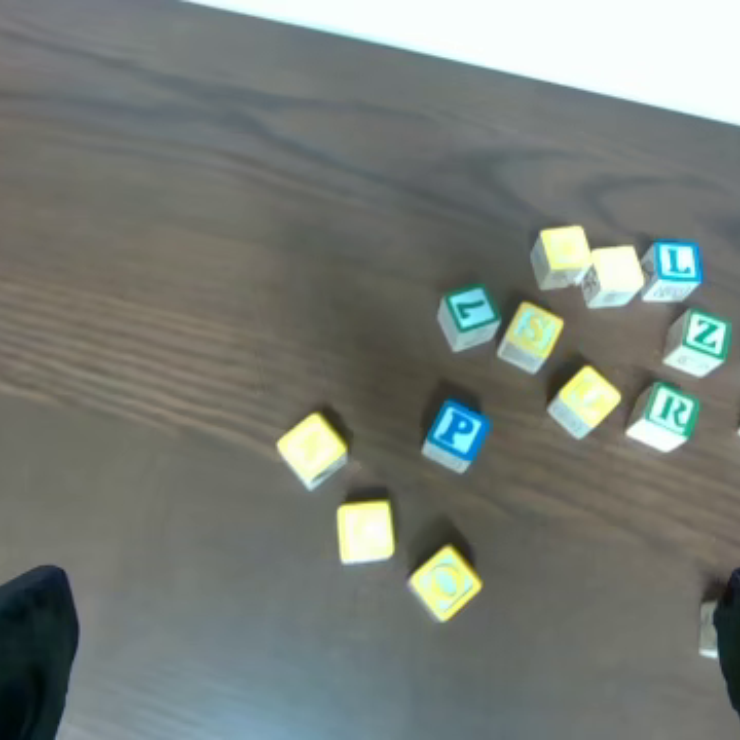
Q: how much further does the gripper need to advance to be level with the pale block @ x=613, y=280
A: Roughly 0.354 m.
Q: distance from fingertips to the yellow block @ x=366, y=533?
A: About 0.288 m straight-line.
Q: Which way, and how far, should the hand shift sideways to be centered on the pale block @ x=613, y=280?
A: Around 0.148 m to the right.
